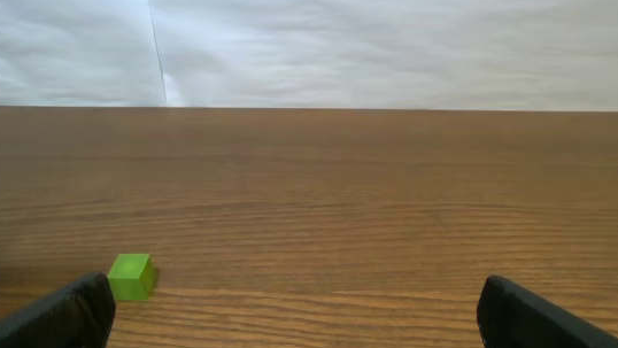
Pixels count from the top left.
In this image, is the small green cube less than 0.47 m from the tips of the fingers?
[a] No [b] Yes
[b] Yes
